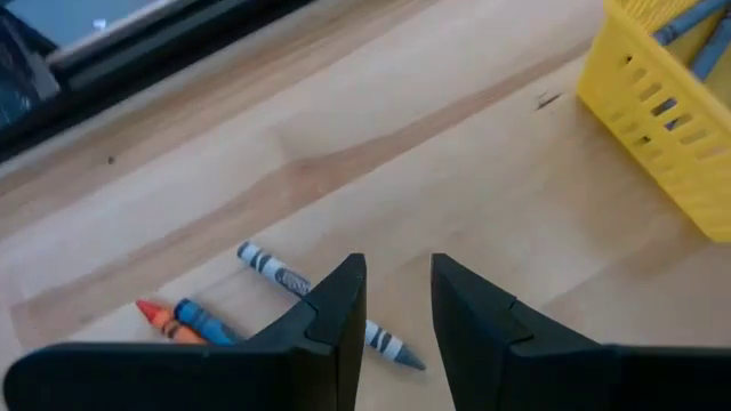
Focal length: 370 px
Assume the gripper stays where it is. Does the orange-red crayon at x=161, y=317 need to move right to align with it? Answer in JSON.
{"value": true}
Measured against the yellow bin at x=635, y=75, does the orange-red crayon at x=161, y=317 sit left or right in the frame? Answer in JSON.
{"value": "left"}
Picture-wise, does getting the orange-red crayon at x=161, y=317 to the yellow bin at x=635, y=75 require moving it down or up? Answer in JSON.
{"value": "up"}
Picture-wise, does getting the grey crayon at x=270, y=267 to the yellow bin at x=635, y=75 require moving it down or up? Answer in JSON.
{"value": "up"}
